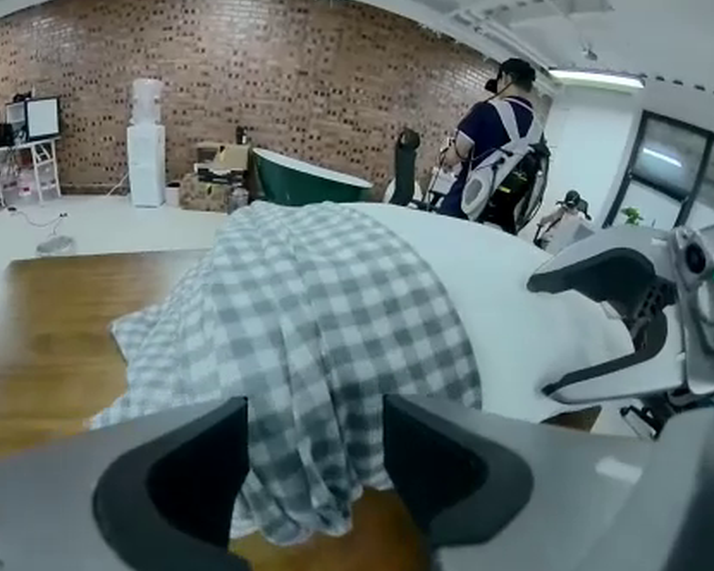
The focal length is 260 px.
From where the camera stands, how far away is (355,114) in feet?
8.963

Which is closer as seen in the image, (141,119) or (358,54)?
(141,119)

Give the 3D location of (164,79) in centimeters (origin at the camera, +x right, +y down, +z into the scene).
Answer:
(-194.9, -217.2, 179.8)

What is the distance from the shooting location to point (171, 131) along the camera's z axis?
6.937 ft

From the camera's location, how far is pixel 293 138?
2652 mm

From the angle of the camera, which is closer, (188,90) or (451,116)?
(188,90)

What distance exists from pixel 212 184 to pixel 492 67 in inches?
161.57

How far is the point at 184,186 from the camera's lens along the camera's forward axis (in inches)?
86.09

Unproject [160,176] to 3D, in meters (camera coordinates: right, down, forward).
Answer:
(-2.009, -1.140, 2.103)

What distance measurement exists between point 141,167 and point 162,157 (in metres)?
0.265

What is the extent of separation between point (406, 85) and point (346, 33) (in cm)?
95.1

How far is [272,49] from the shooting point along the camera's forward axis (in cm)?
204.1

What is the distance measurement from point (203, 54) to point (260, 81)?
2.272 ft

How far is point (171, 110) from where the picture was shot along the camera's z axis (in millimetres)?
2001

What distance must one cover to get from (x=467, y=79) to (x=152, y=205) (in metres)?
4.243

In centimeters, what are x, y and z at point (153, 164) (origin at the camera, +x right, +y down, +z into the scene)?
(-197.6, -120.5, 194.2)

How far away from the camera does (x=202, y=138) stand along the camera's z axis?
7.511ft

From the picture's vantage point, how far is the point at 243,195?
92.77 inches

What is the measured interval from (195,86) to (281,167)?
1.398 meters

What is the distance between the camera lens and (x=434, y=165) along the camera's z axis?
3432 mm

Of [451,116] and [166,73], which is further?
[451,116]
